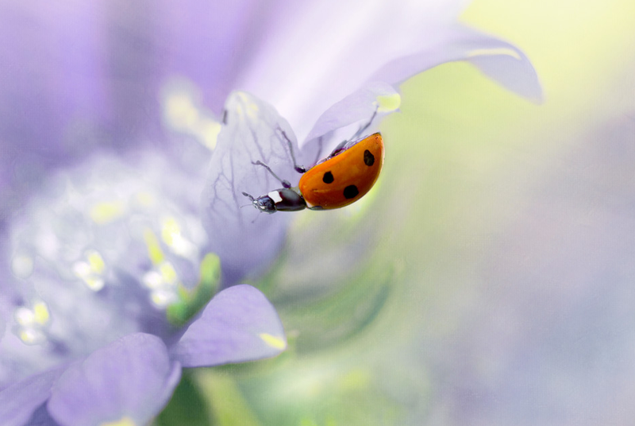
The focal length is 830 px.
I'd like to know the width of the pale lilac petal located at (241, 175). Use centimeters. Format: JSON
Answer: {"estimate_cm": 0.5}
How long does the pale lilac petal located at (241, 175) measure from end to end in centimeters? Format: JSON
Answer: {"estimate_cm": 1.1}
